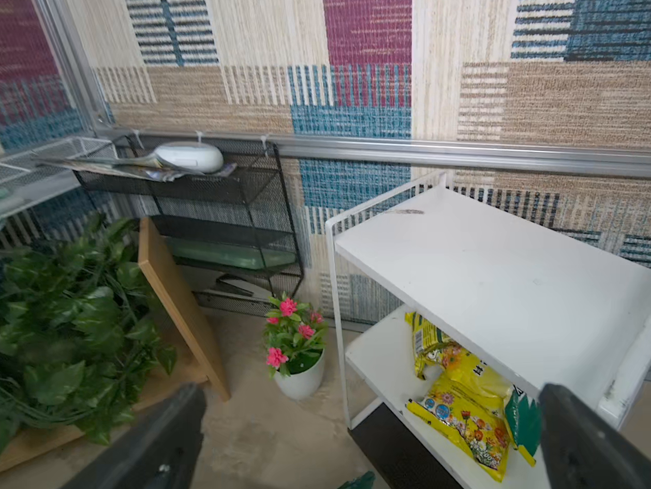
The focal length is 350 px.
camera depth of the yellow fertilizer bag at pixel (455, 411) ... 38.4 cm
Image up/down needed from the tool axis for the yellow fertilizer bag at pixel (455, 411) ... Down
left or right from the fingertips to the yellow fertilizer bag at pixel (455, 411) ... Right
